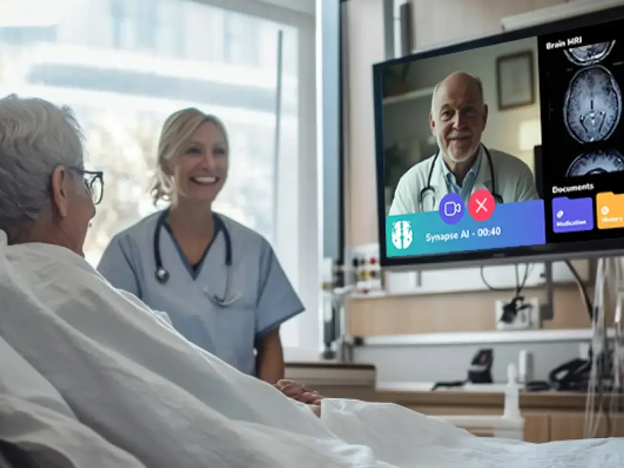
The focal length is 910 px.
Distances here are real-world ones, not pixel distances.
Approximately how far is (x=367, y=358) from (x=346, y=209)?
59cm

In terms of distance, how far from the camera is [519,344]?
2993 mm

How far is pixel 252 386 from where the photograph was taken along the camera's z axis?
46.2 inches

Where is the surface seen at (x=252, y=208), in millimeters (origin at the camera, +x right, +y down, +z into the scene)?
(-226, -98, 3442)

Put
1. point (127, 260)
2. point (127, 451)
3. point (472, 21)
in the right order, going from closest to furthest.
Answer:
point (127, 451) < point (127, 260) < point (472, 21)

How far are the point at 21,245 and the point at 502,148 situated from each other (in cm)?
178

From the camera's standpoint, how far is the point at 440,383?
306cm

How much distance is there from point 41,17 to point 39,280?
1990mm

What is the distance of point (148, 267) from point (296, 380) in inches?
28.1

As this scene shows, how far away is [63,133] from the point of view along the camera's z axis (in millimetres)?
1352

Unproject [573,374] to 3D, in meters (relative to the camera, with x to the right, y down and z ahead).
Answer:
(0.79, 0.42, 2.76)

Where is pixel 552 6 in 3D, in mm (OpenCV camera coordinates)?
(770, -728, 2940)

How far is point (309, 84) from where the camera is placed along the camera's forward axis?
3.65 m

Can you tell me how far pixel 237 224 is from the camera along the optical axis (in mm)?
2612

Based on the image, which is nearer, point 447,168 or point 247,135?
point 447,168

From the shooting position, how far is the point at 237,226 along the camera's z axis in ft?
8.56

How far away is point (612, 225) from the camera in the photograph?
2.48m

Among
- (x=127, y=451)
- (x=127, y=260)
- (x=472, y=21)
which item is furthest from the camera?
(x=472, y=21)

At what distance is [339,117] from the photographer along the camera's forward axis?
3643 mm

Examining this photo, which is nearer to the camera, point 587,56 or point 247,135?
point 587,56

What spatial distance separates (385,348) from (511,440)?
1933 millimetres

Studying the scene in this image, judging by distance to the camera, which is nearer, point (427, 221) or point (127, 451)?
point (127, 451)

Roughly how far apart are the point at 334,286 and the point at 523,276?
0.81 meters
